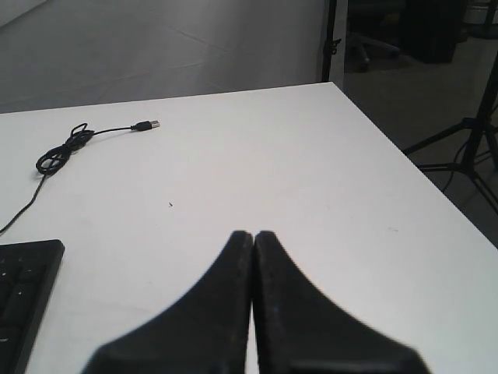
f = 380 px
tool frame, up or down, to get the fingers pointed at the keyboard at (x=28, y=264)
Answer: Down
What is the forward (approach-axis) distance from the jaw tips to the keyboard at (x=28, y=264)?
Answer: Roughly 0.179 m
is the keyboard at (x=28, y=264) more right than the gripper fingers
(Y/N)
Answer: N
